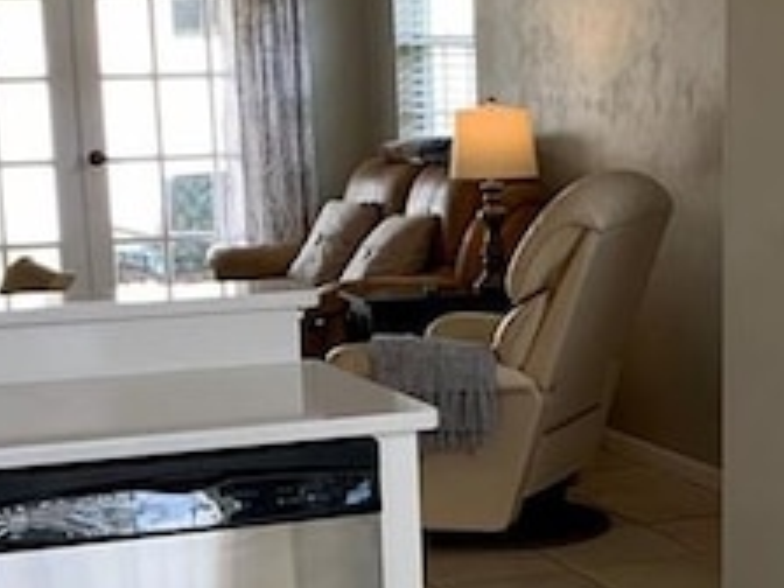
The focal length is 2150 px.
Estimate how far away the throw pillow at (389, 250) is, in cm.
760.2
